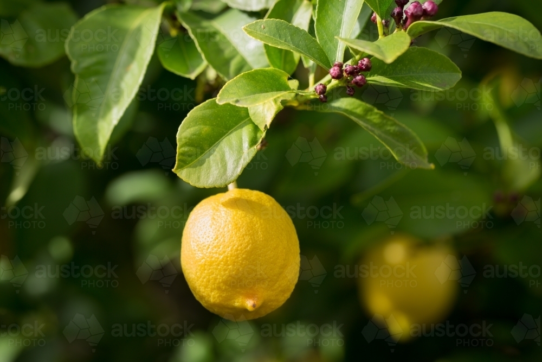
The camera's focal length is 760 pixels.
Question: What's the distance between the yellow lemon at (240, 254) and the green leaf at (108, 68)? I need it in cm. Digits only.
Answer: 14.9

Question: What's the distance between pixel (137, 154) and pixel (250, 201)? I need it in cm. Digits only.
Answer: 24.3

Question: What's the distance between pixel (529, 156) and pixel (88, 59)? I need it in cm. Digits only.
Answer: 32.8

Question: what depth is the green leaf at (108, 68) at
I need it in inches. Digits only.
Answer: 18.2

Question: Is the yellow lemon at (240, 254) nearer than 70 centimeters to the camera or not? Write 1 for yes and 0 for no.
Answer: 1

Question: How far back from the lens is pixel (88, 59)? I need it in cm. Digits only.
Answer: 46.1

